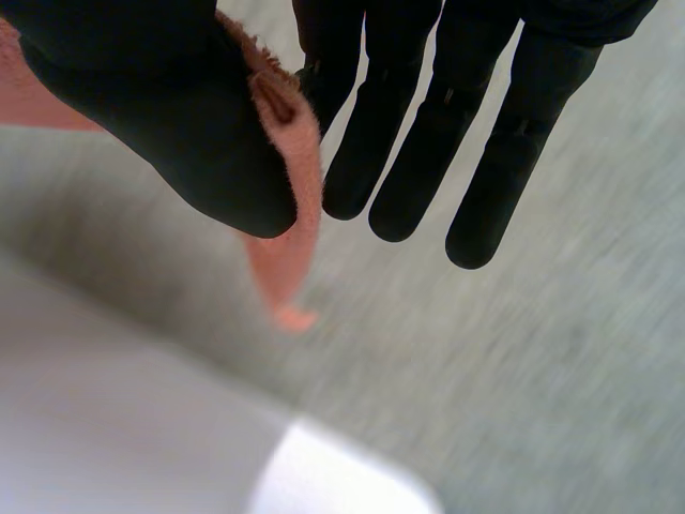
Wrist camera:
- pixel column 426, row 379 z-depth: 42cm
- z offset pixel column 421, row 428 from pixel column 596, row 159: 8cm
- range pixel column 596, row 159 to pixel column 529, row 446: 29cm
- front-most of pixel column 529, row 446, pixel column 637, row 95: pixel column 637, row 95
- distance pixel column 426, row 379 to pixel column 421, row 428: 5cm
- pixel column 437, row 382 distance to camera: 42cm
